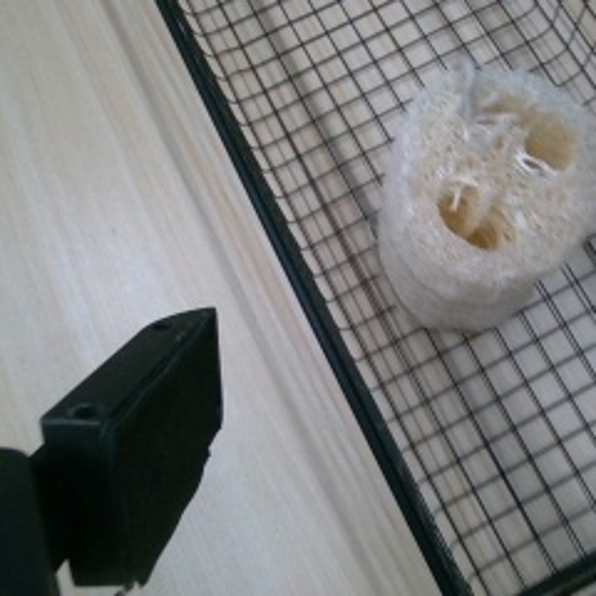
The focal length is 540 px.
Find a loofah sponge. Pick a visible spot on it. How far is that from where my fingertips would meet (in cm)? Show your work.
Where the fingertips would meet: pixel (416, 329), depth ≈ 11.2 cm
Loofah sponge: pixel (492, 192), depth ≈ 14.7 cm
Ahead = object depth − fingertip depth = 14.7 − 11.2 = 3.5 cm
Right of the fingertips ≈ 2.3 cm
Down from the fingertips ≈ -3.5 cm
Straight-line distance = √(ahead² + right² + down²) = √(3.5² + 2.3² + (-3.5)²) = 5.5 cm
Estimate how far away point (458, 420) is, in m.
0.21
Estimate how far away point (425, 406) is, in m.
0.22
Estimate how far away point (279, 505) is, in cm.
21.2
